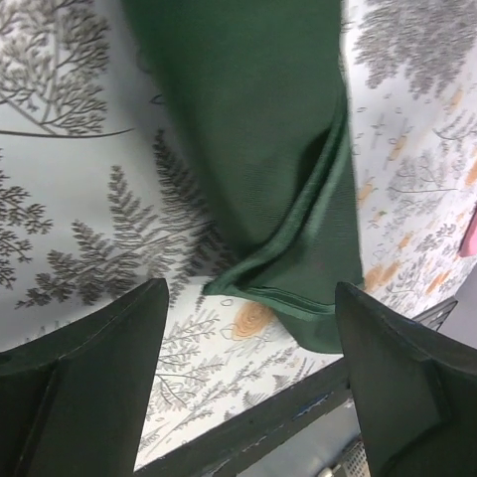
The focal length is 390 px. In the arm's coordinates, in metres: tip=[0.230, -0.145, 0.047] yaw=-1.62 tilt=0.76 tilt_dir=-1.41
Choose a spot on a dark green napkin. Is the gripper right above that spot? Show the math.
Dark green napkin: pixel (246, 72)
Going straight down, the gripper lands at: (229, 272)
Error right in the image ≈ -0.004 m
Error up in the image ≈ 0.082 m
Image right, in the arm's axes = (cos(yaw), sin(yaw)) = (cos(-1.62), sin(-1.62)) = (-0.049, -0.999)
Image up, in the arm's axes = (-sin(yaw), cos(yaw)) = (0.999, -0.049)
Move = error right × image right + error up × image up = -0.004 × (-0.049, -0.999) + 0.082 × (0.999, -0.049) = (0.082, 0.000) m
Goal = tip + move = (0.230, -0.145) + (0.082, 0.000) = (0.312, -0.145) m
Length of the move = √(0.082² + 0.000²) = 0.082 m
Lined up (within 0.02 m)? 0.082 ≥ 0.02, so no
